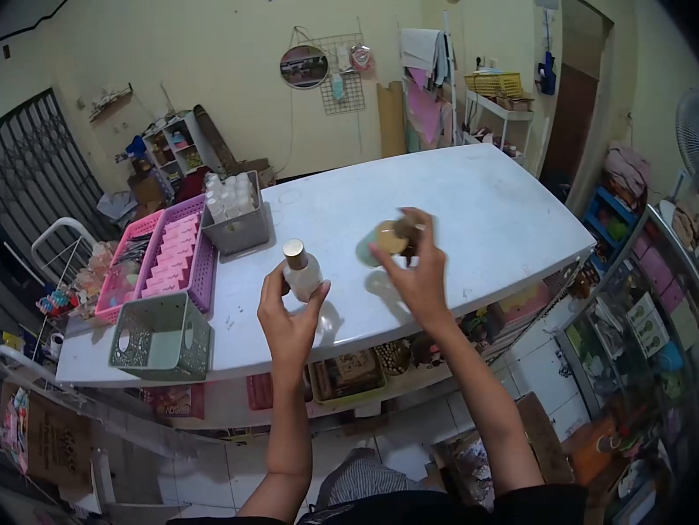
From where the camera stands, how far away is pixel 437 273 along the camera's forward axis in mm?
264

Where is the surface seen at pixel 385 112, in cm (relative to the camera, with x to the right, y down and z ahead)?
(30.9, -122.9, 196.5)

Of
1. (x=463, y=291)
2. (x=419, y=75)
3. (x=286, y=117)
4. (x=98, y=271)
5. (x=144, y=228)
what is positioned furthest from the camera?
(x=286, y=117)

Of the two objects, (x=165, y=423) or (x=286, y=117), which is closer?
(x=165, y=423)

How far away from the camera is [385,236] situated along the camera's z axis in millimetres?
288

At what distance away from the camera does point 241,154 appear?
6.961ft

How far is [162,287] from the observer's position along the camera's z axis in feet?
1.051

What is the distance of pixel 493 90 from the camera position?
88.4 centimetres

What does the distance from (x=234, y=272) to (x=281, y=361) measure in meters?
0.216

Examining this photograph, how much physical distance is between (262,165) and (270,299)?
2.095 m

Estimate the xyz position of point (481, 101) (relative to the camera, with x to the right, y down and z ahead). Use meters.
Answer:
(0.641, -0.755, 0.999)

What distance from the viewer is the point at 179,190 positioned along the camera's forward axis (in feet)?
6.467

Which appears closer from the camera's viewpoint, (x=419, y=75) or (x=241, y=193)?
(x=241, y=193)

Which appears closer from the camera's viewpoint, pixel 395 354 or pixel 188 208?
pixel 188 208

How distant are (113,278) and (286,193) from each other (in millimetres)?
395

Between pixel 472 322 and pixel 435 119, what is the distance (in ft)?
4.272

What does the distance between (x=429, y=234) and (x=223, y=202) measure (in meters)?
0.310

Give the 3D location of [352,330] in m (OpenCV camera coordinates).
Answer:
(0.005, 0.086, 0.335)

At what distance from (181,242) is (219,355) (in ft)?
0.678

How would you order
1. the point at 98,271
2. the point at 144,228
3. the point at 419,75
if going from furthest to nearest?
the point at 419,75, the point at 144,228, the point at 98,271

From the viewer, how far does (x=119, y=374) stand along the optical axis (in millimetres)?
279

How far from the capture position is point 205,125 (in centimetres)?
179.4

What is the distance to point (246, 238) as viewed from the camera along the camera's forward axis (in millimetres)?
417
